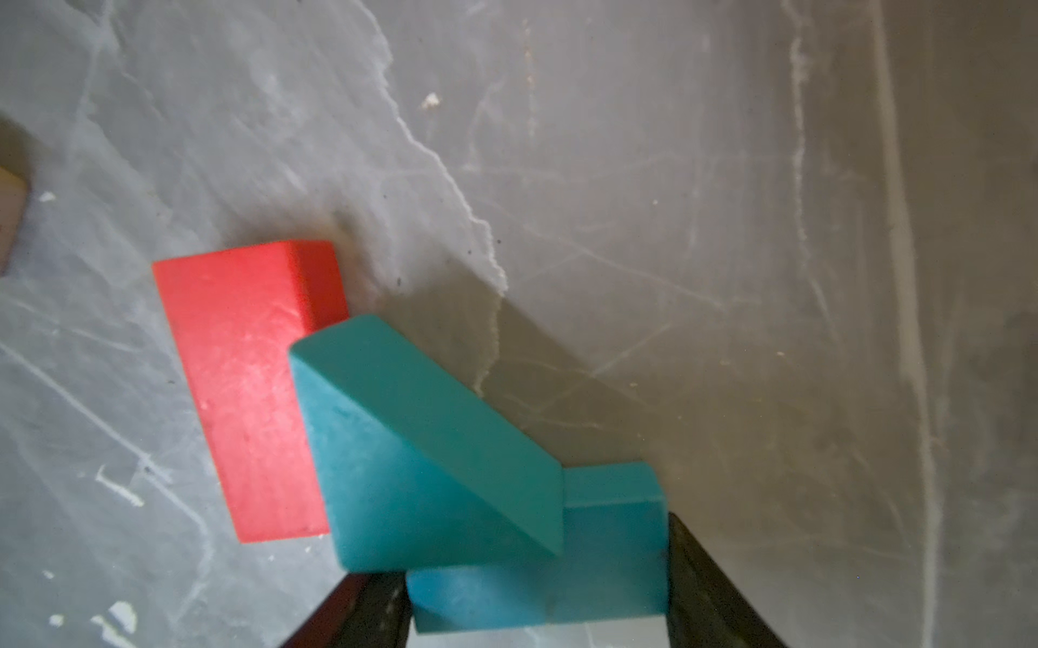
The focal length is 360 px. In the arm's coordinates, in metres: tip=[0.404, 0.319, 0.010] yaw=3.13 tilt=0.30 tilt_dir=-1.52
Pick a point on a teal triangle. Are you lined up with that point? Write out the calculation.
Teal triangle: at (414, 449)
Where the gripper would land: (524, 531)
Gap right in the picture: about -0.018 m
Gap up in the picture: about 0.036 m
Picture right, in the arm's axes = (cos(yaw), sin(yaw)) = (cos(3.13), sin(3.13)) = (-1.000, 0.012)
Picture up, in the arm's axes = (-sin(yaw), cos(yaw)) = (-0.012, -1.000)
Move = gap right * picture right + gap up * picture up = -0.018 * (-1.000, 0.012) + 0.036 * (-0.012, -1.000) = (0.018, -0.036) m
Target = tip + move = (0.404, 0.319) + (0.018, -0.036) = (0.422, 0.283) m
Distance to move = sqrt(0.018^2 + (-0.036)^2) = 0.040 m
Lined up (within 0.02 m)? 0.040 >= 0.02, so no
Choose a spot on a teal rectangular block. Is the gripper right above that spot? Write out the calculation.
Teal rectangular block: at (612, 538)
Where the gripper would land: (524, 531)
Gap right in the picture: about 0.018 m
Gap up in the picture: about 0.013 m
Picture right, in the arm's axes = (cos(yaw), sin(yaw)) = (cos(3.13), sin(3.13)) = (-1.000, 0.012)
Picture up, in the arm's axes = (-sin(yaw), cos(yaw)) = (-0.012, -1.000)
Move = gap right * picture right + gap up * picture up = 0.018 * (-1.000, 0.012) + 0.013 * (-0.012, -1.000) = (-0.018, -0.013) m
Target = tip + move = (0.404, 0.319) + (-0.018, -0.013) = (0.386, 0.306) m
Distance to move = sqrt((-0.018)^2 + (-0.013)^2) = 0.022 m
Lined up (within 0.02 m)? 0.022 >= 0.02, so no
